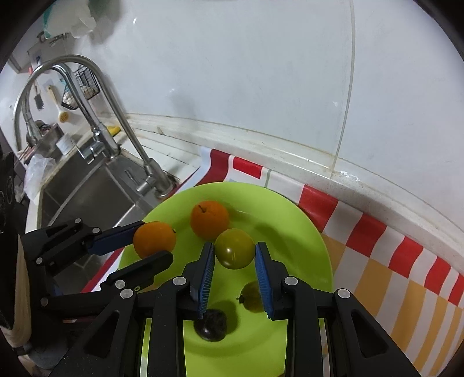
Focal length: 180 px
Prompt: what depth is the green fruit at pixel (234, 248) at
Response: 11.2 cm

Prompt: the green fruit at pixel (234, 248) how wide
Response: 2.7 cm

